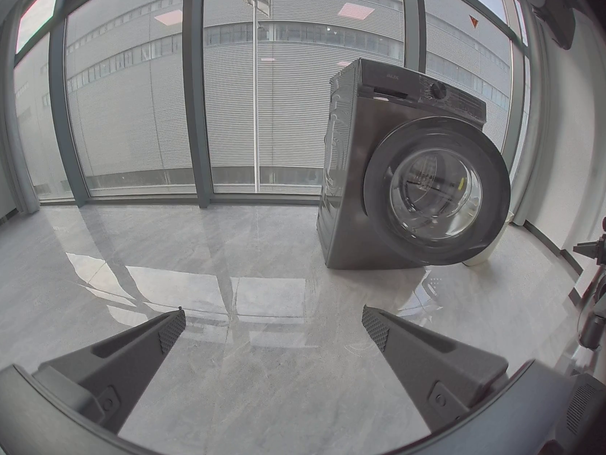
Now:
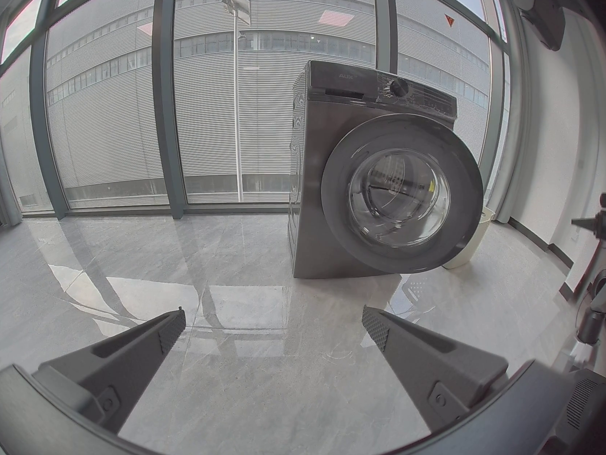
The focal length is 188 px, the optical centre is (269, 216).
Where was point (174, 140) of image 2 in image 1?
[203, 130]
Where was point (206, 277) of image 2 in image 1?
[240, 265]
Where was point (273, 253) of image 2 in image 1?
[304, 244]
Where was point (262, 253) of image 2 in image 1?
[293, 244]
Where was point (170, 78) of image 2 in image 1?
[199, 67]
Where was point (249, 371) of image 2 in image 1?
[290, 358]
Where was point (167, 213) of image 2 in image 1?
[194, 202]
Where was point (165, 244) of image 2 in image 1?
[194, 233]
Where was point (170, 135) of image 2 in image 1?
[200, 124]
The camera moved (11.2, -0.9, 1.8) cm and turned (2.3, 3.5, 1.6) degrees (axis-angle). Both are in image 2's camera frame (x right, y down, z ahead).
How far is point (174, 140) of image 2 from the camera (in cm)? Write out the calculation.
Match in image 1: (203, 130)
Lens distortion: too large to triangulate
Estimated depth ≈ 117.7 cm
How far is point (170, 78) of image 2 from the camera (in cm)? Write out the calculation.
Match in image 1: (199, 67)
Lens distortion: too large to triangulate
Estimated depth ≈ 98.1 cm
